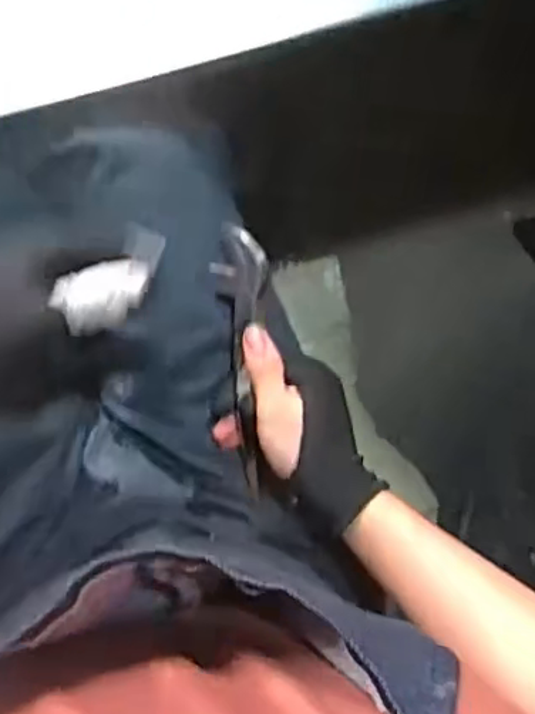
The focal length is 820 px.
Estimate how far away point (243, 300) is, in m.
0.553
